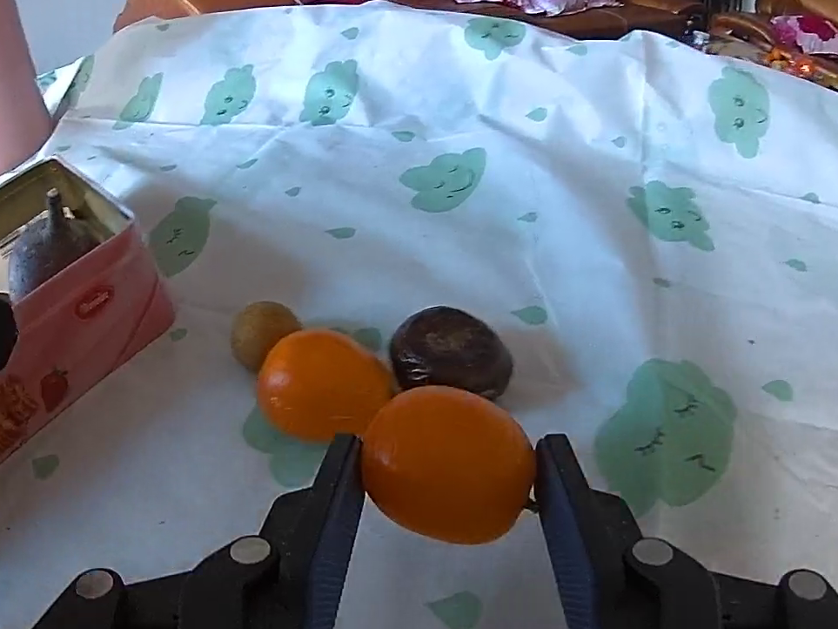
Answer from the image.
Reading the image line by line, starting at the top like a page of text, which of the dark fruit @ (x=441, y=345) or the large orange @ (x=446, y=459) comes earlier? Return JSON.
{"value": "the dark fruit"}
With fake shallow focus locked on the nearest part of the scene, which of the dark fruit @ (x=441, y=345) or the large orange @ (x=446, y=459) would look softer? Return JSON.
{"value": "the dark fruit"}
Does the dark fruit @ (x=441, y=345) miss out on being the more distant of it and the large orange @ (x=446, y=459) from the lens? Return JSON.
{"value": "no"}
